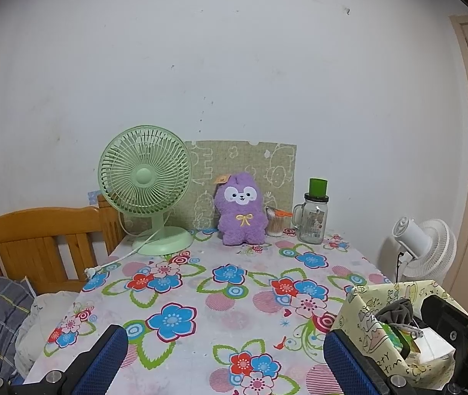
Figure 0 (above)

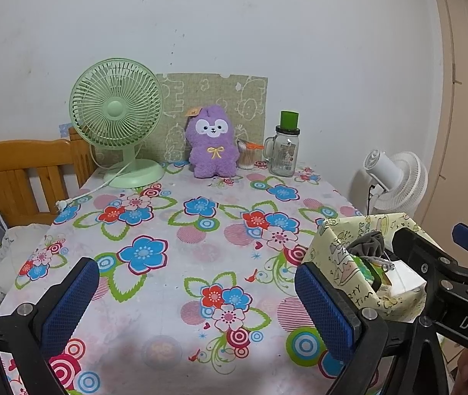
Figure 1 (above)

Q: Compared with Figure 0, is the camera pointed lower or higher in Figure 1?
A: Lower
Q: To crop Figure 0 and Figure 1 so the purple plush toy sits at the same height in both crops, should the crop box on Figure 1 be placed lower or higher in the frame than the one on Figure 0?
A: Higher
